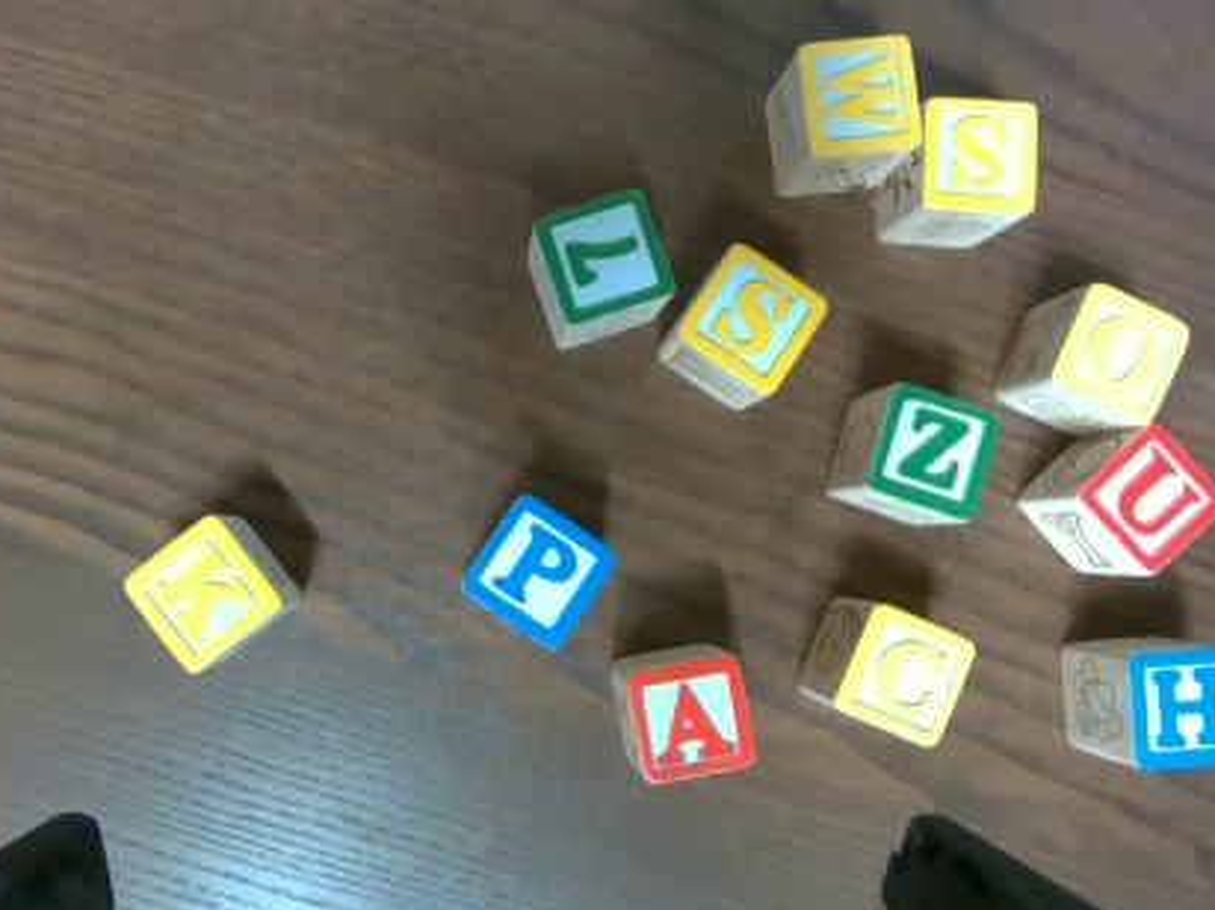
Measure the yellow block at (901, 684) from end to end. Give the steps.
Real span ~ 2.9 cm
Edge pixels: (884, 727), (927, 623)
Span in pixels = sqrt((927 - 884)**2 + (727 - 623)**2) = 113 px
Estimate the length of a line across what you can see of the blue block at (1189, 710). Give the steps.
Real span ~ 3.0 cm
Edge pixels: (1185, 651), (1194, 766)
Span in pixels = sqrt((1194 - 1185)**2 + (766 - 651)**2) = 115 px
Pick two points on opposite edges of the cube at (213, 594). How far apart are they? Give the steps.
Real span ~ 3.2 cm
Edge pixels: (172, 540), (248, 639)
Span in pixels = sqrt((248 - 172)**2 + (639 - 540)**2) = 125 px
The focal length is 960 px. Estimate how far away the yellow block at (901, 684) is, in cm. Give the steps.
Depth = focal length * real span / span in pixels = 960 * 2.9 / 113 = 24.6 cm
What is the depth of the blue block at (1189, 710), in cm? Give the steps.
Depth = focal length * real span / span in pixels = 960 * 3.0 / 115 = 25.0 cm
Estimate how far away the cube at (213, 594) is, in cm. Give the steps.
Depth = focal length * real span / span in pixels = 960 * 3.2 / 125 = 24.6 cm
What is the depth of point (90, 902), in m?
0.094
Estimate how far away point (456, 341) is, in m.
0.277
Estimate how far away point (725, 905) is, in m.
0.276
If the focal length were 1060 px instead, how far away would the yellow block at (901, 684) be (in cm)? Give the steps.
Depth = focal length * real span / span in pixels = 1060 * 2.9 / 113 = 27.2 cm
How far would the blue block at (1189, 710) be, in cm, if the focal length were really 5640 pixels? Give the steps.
Depth = focal length * real span / span in pixels = 5640 * 3.0 / 115 = 147.1 cm
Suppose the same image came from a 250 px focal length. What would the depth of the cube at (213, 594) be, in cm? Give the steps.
Depth = focal length * real span / span in pixels = 250 * 3.2 / 125 = 6.4 cm
